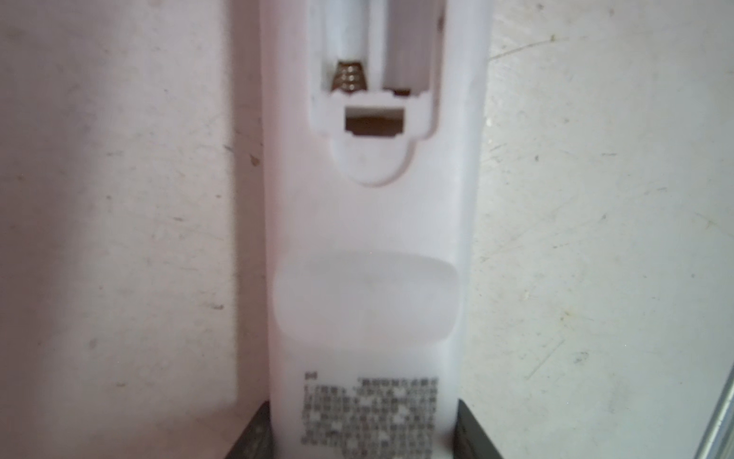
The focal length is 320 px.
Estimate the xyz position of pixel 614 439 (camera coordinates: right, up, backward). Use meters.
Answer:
(0.110, -0.087, -0.142)

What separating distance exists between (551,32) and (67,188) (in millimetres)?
133

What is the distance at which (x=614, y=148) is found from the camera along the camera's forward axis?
0.370 feet

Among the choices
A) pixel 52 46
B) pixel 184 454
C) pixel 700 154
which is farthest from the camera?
pixel 700 154

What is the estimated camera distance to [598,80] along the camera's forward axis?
0.106m

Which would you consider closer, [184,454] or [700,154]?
[184,454]

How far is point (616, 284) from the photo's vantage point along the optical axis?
0.409 feet

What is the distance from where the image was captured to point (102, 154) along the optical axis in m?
0.071

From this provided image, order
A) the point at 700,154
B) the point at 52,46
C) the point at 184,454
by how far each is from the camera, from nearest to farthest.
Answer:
1. the point at 52,46
2. the point at 184,454
3. the point at 700,154

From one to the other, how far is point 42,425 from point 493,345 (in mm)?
130

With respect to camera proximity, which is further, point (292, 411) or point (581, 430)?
point (581, 430)

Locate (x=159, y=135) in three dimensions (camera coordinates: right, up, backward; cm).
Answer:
(-4.8, 2.0, -7.3)

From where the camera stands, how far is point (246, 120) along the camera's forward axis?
0.078 m

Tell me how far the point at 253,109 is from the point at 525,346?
115 mm

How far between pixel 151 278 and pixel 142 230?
0.037 feet

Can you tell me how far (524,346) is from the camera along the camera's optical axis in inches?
4.59

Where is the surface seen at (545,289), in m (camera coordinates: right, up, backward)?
(0.064, -0.020, -0.115)

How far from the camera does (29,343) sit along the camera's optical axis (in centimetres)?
7.2

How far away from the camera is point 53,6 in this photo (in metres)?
0.064

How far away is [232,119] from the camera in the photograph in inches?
3.03

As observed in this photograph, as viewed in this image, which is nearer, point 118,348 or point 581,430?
point 118,348
